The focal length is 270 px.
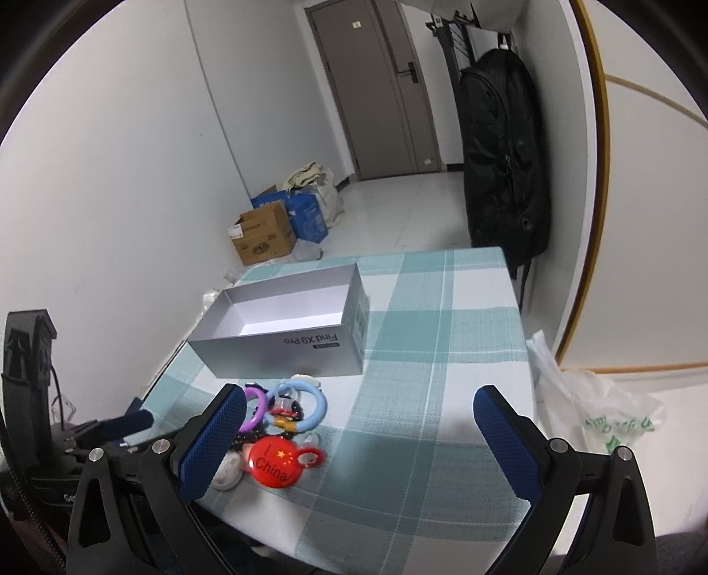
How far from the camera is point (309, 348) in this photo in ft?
0.74

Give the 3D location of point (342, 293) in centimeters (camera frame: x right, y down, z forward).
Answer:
(-2.1, -1.6, 30.2)

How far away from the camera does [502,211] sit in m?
0.42

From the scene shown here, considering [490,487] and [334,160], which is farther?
[334,160]

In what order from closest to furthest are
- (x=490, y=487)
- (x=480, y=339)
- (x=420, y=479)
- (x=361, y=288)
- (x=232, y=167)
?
(x=490, y=487) → (x=420, y=479) → (x=480, y=339) → (x=361, y=288) → (x=232, y=167)

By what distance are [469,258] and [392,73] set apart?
2351 mm

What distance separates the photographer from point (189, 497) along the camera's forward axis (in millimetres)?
52

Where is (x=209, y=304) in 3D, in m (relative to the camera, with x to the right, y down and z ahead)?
(-0.671, -0.010, 1.069)

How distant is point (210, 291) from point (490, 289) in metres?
1.16

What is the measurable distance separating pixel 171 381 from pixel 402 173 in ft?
8.30

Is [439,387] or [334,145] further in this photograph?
[334,145]

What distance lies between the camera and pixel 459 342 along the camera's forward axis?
240 millimetres

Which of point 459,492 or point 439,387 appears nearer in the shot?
point 459,492

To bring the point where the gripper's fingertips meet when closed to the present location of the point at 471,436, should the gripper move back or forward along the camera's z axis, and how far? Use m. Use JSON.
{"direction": "forward", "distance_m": 0.040}

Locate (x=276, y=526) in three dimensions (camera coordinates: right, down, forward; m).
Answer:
(-0.062, 0.158, 0.143)

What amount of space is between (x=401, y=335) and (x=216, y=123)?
1444 mm

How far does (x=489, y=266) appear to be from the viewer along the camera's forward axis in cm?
31.5

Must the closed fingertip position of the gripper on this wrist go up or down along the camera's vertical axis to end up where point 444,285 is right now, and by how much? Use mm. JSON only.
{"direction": "up", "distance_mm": 63}

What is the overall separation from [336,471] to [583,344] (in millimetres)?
486

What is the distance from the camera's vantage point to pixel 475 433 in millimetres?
170

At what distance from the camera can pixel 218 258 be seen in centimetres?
116.4

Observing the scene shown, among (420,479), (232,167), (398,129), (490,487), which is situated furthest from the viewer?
(398,129)

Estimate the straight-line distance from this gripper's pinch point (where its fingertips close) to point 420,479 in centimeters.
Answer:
9.3

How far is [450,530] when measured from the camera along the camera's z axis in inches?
4.72

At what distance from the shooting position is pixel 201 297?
1.08m

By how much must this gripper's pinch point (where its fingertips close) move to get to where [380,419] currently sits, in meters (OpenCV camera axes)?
(0.014, 0.052, 0.073)

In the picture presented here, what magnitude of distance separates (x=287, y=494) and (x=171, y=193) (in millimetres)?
1199
